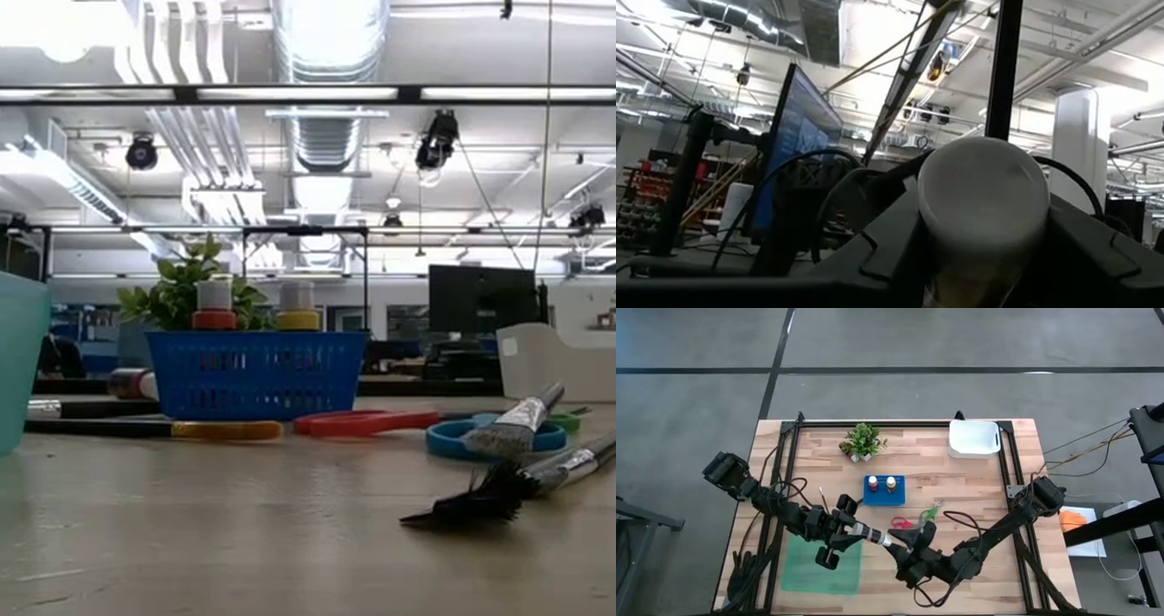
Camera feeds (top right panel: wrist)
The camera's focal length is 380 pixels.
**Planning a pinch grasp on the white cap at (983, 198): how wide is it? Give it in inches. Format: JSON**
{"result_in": 1.1}

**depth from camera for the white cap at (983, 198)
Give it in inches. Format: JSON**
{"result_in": 3.3}

